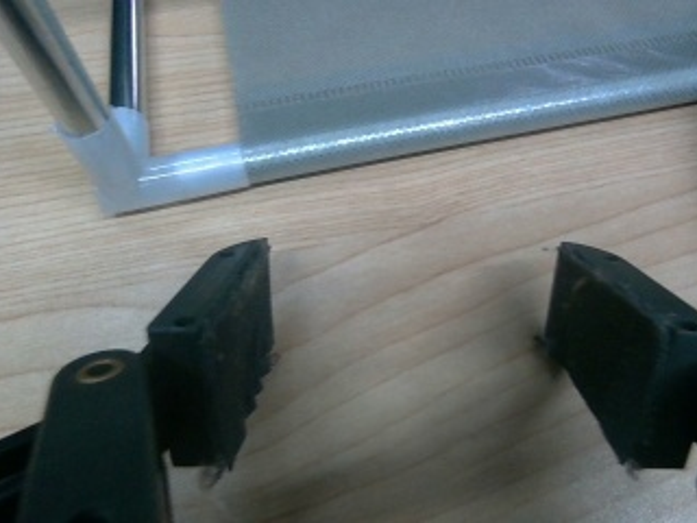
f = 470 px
Estimate how far the surface at (465, 397) lies from the surface at (157, 205) in the physical scene. I need it in cm.
=> 10.3 cm
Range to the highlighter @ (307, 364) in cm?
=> I'd need a view that shows the highlighter, and this one doesn't.
